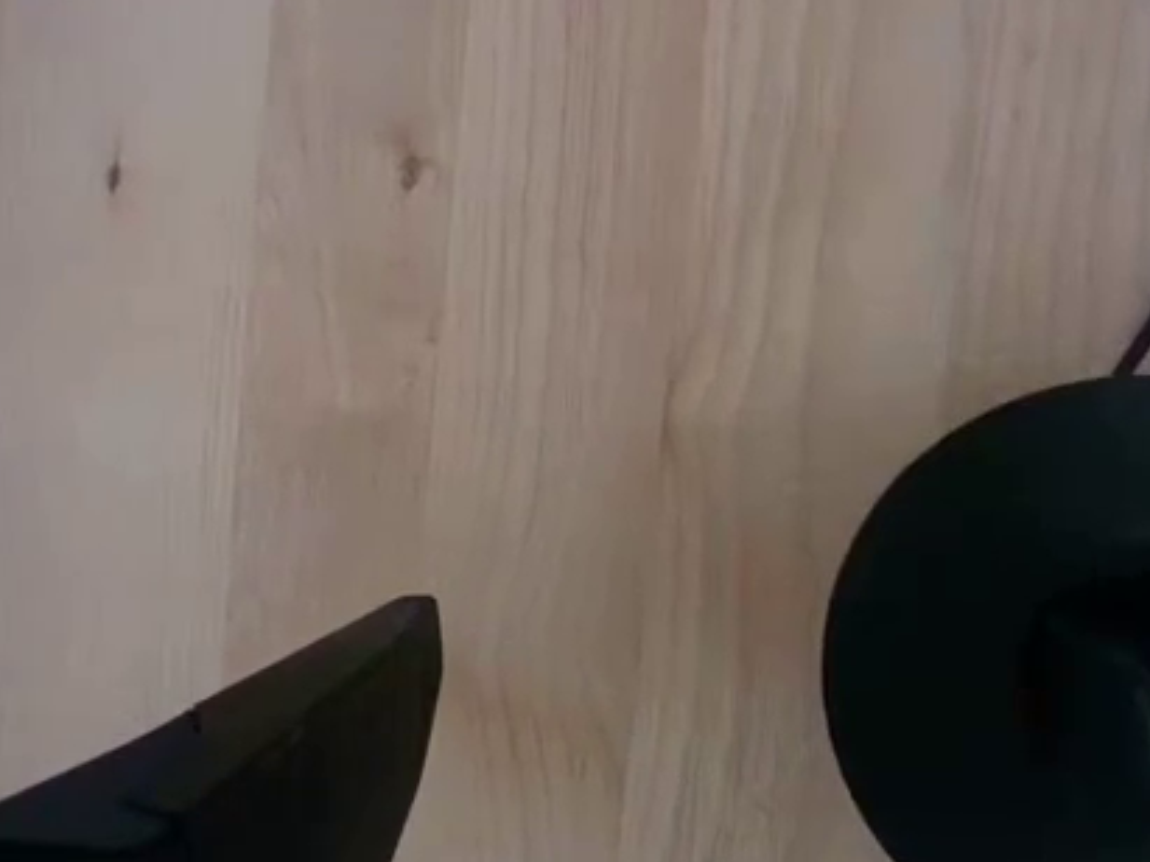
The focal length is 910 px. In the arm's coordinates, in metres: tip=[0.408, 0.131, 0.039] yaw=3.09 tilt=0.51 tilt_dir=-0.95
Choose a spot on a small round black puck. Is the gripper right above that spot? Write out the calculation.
Small round black puck: pixel (944, 617)
Going straight down, the gripper lands at: (800, 610)
Gap right in the picture: about 0.024 m
Gap up in the picture: about 0.003 m
Picture right, in the arm's axes = (cos(yaw), sin(yaw)) = (cos(3.09), sin(3.09)) = (-0.999, 0.052)
Picture up, in the arm's axes = (-sin(yaw), cos(yaw)) = (-0.052, -0.999)
Move = gap right * picture right + gap up * picture up = 0.024 * (-0.999, 0.052) + 0.003 * (-0.052, -0.999) = (-0.024, -0.002) m
New position = tip + move = (0.408, 0.131) + (-0.024, -0.002) = (0.384, 0.129) m
Distance to move = sqrt((-0.024)^2 + (-0.002)^2) = 0.024 m
Lined up (within 0.02 m)? 0.024 >= 0.02, so no
